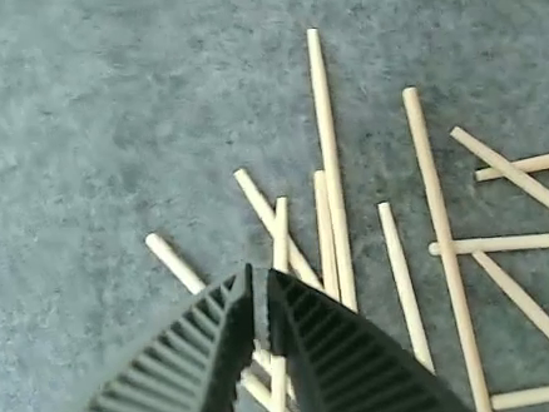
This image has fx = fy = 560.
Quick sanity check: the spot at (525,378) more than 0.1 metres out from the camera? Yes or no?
yes
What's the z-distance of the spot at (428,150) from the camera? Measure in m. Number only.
0.231
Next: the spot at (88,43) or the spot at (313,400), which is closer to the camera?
spot at (313,400)
